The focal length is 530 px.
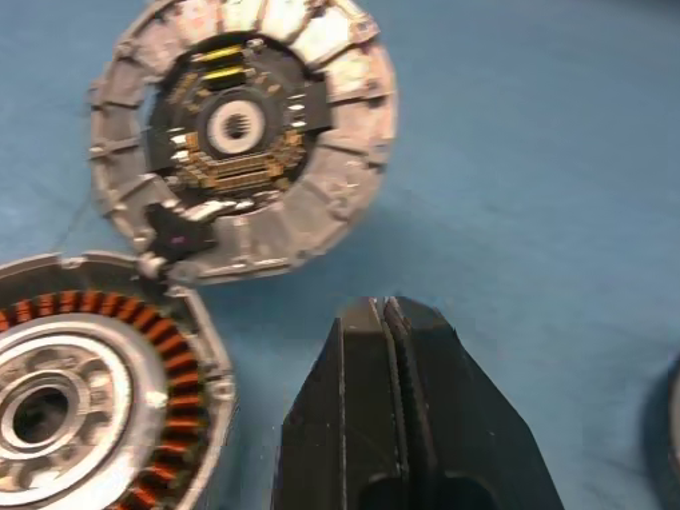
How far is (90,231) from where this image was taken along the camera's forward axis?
0.696 feet

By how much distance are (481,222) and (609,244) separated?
5.3 centimetres

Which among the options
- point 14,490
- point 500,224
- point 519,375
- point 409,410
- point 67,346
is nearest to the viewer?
point 409,410

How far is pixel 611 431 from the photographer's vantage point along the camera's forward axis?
0.169 metres

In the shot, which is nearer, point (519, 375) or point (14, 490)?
point (14, 490)

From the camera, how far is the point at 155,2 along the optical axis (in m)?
0.162

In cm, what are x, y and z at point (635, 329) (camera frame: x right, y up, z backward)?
(10.7, -2.7, -19.4)

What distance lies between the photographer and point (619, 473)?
161 millimetres

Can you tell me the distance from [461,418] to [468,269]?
0.146m

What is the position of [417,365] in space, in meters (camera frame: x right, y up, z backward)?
(0.011, -0.015, -0.075)

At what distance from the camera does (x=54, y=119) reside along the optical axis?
0.838 feet

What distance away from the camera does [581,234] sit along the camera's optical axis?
8.81 inches

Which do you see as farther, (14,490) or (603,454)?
(603,454)

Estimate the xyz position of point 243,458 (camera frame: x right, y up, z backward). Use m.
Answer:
(-0.029, -0.062, -0.159)

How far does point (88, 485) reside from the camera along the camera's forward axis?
0.404ft

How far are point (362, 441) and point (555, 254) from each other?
175mm

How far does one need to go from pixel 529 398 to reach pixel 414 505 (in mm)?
125

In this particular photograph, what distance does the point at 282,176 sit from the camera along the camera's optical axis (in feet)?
0.521

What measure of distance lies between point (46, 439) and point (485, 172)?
0.201m

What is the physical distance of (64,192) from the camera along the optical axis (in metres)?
0.225

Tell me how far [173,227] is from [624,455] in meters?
0.154

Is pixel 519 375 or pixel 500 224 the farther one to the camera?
pixel 500 224

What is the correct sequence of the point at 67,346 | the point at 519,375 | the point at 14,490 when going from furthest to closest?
the point at 519,375 → the point at 67,346 → the point at 14,490
